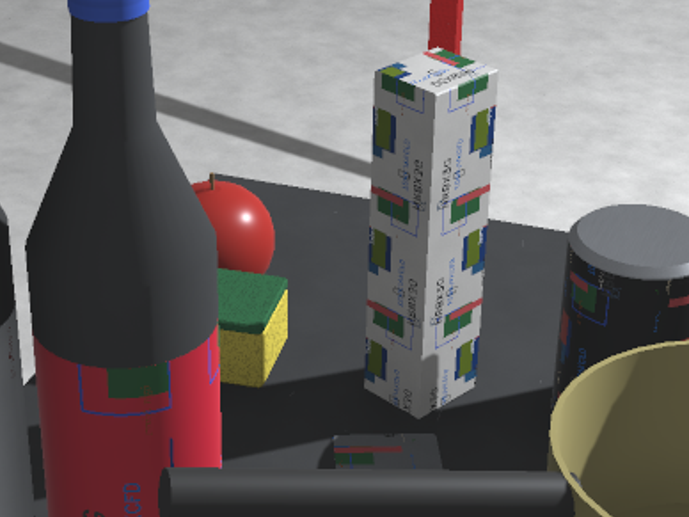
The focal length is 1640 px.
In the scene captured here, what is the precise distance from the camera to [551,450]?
2.272 feet

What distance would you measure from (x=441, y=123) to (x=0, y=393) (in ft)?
0.828

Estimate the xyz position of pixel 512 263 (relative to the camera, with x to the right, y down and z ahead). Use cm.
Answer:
(10.4, 0.3, 101.9)

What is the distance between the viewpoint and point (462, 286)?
0.853 meters

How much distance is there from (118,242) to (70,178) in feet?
0.101

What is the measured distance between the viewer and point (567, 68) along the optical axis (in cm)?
290.2

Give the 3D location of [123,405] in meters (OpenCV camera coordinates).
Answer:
(-0.087, 0.058, 0.644)

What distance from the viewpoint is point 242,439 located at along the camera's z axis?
2.792ft

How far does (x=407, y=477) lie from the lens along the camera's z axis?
0.649 metres

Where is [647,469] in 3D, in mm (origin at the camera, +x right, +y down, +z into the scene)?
(146, 102, 793)

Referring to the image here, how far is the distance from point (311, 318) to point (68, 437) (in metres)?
0.314

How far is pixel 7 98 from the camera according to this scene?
2.745m

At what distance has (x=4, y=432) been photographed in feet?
2.233

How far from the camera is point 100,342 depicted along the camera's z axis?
2.065 ft

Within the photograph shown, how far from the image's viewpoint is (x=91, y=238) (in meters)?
0.616
